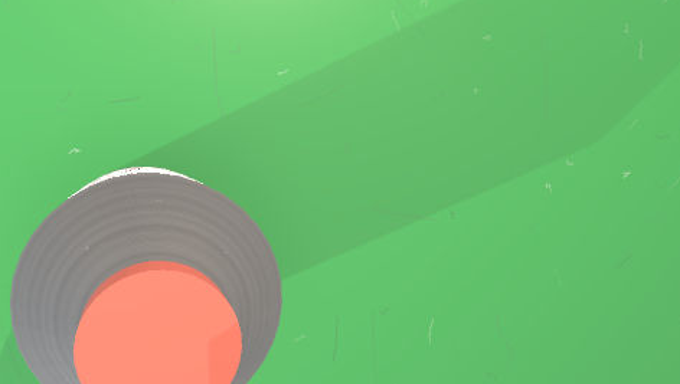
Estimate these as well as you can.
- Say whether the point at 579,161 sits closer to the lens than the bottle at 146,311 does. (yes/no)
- No
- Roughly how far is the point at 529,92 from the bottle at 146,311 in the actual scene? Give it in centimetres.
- Around 23 cm
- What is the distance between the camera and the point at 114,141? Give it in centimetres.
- Around 29 cm
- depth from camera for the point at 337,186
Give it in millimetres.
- Around 314 mm
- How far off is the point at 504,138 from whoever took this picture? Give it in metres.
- Around 0.33 m
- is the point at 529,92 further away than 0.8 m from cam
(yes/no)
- No
